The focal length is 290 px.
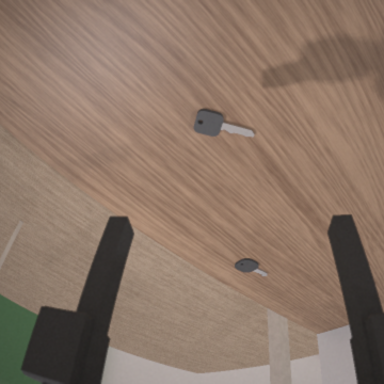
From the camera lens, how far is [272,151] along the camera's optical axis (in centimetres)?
21.6

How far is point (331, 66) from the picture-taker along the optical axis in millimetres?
162

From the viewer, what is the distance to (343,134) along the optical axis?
0.195 meters

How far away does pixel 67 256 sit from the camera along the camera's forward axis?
227.3 centimetres

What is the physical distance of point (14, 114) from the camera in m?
0.218

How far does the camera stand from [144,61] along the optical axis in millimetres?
179

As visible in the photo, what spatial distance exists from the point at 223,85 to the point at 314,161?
0.316 feet

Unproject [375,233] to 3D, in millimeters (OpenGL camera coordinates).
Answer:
(200, -47, -271)

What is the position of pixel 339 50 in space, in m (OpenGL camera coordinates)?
(0.091, 0.091, -0.153)

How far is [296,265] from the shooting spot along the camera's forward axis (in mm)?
324

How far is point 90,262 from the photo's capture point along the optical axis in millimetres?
2275

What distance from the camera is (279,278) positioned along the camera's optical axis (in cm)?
34.8

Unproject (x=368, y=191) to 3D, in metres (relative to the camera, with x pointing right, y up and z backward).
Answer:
(0.161, 0.000, -0.231)
